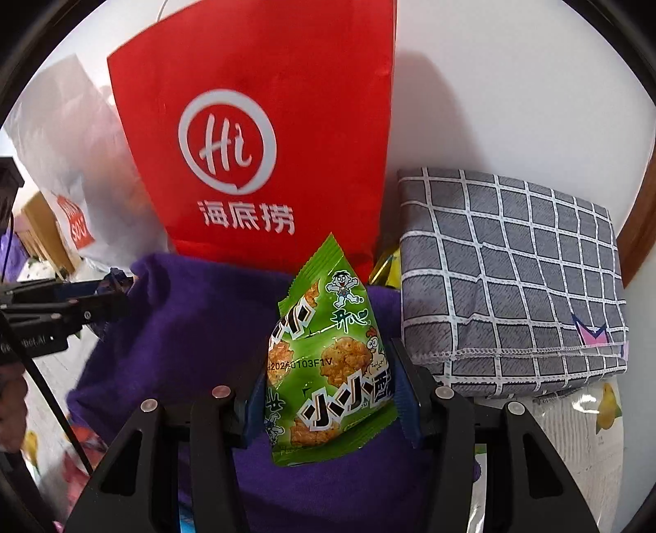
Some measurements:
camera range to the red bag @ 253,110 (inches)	5.0
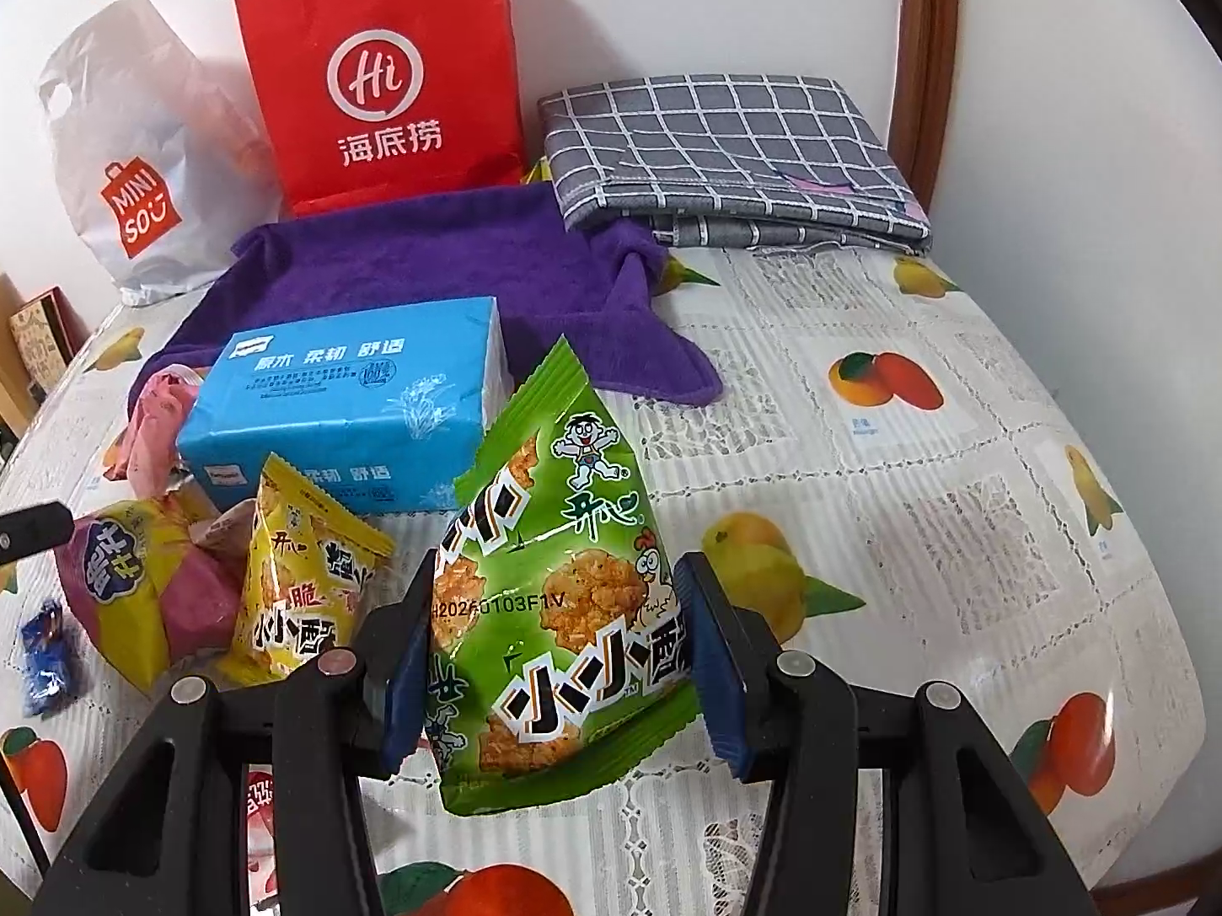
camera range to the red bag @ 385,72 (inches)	13.1
